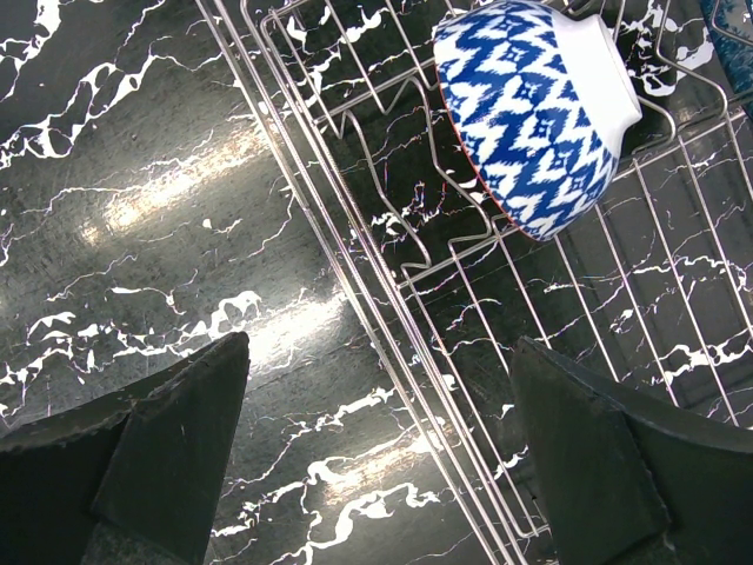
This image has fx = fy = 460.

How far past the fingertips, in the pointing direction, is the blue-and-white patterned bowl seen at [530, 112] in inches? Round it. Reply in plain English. The axial distance from the jaws to the blue-and-white patterned bowl seen at [530, 112] is 3 inches.
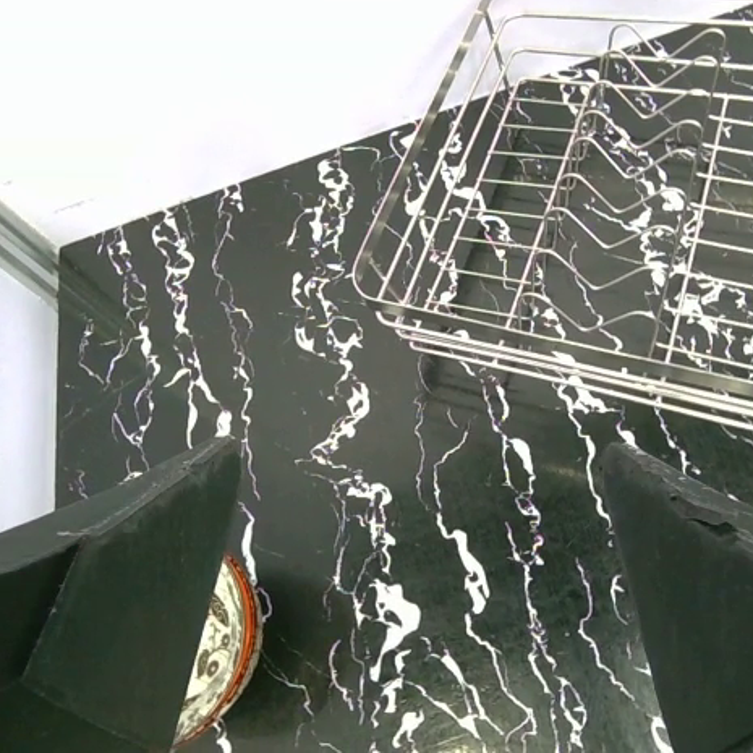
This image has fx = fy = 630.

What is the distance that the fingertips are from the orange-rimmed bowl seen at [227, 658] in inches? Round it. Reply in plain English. The separation between the fingertips and the orange-rimmed bowl seen at [227, 658] measures 10 inches.
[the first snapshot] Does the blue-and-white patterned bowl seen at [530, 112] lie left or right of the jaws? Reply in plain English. Horizontally, the blue-and-white patterned bowl seen at [530, 112] is offset from the gripper to the right.
